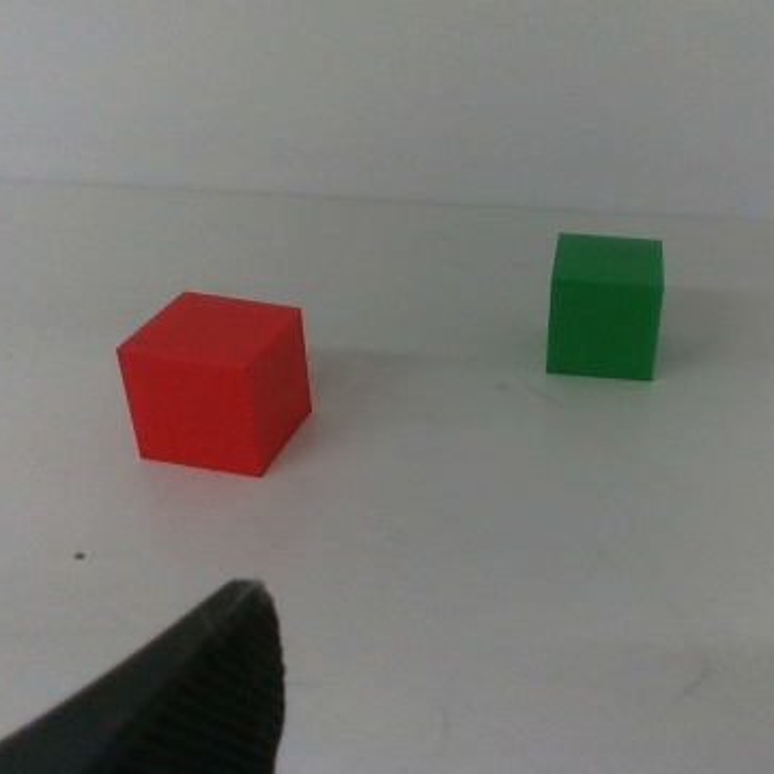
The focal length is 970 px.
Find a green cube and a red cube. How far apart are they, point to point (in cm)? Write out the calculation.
Green cube: at (605, 306), depth ~ 43.8 cm
Red cube: at (218, 381), depth ~ 36.6 cm
Gap across the image ~ 15.5 cm
Depth gap = 43.8 - 36.6 = 7.2 cm
Total distance = sqrt(gap across the image**2 + depth gap**2) = sqrt(15.5**2 + 7.2**2) = 17.1 cm
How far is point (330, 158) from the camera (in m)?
0.626
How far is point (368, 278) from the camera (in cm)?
54.4
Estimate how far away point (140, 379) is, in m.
0.372
